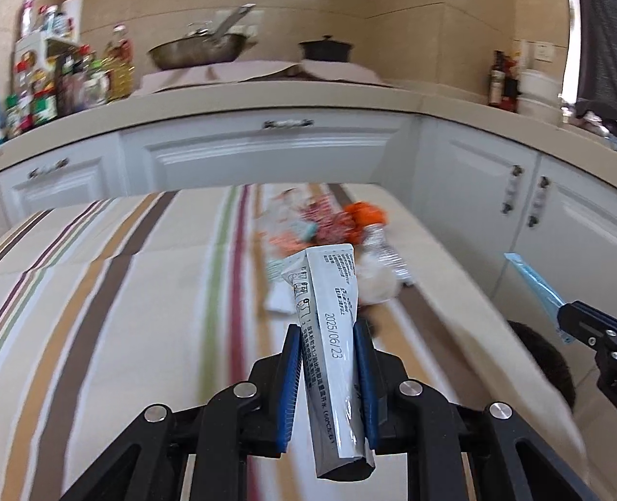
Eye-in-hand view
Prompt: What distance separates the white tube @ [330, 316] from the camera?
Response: Around 11.5 centimeters

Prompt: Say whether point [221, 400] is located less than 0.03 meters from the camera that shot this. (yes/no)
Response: No

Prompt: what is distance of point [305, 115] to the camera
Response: Around 66.9 centimeters

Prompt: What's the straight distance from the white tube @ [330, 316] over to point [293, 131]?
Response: Around 65.3 centimeters

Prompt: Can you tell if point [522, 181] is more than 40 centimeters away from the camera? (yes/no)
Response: Yes

